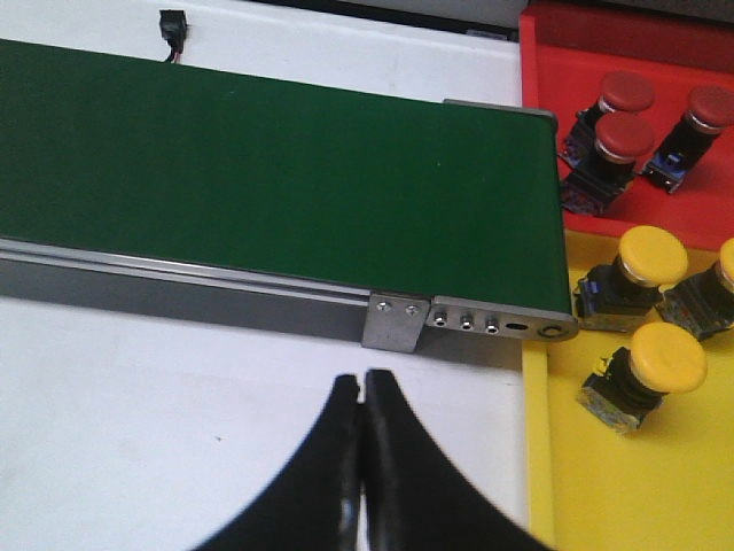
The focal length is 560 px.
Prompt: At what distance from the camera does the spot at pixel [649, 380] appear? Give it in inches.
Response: 11.1

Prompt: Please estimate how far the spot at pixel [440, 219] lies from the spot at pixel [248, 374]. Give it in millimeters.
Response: 148

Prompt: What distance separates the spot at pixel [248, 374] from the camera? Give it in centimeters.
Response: 34.1

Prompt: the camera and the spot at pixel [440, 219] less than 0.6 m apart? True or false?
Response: true

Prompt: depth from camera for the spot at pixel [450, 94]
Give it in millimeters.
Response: 486

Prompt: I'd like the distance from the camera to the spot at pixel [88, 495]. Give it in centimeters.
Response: 30.1

